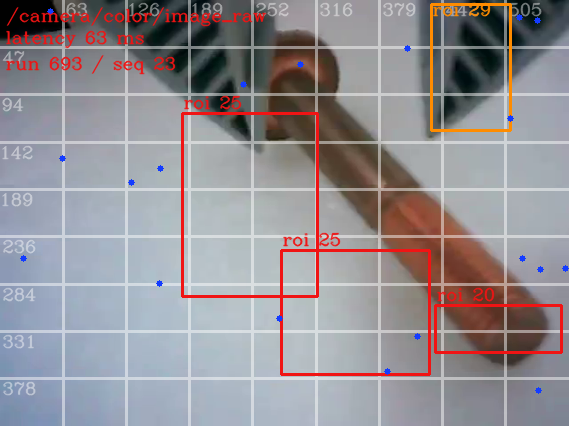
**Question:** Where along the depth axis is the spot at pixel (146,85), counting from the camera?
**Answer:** 174 mm, roughly.

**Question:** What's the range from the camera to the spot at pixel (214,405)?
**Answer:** It's 166 mm away.

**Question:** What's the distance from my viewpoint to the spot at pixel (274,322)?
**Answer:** 178 mm.

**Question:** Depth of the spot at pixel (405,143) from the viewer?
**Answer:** Roughly 163 mm from the viewpoint.

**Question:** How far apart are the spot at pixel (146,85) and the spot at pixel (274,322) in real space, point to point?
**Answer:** Roughly 117 mm.

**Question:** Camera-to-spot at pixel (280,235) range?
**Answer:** Somewhere near 184 mm.

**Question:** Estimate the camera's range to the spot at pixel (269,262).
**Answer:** Around 184 mm.

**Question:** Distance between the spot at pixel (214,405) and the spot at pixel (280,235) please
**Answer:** About 75 mm apart.

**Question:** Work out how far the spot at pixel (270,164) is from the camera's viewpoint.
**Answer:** That's 173 mm.

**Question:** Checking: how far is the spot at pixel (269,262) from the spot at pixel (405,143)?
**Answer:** Just about 78 mm.

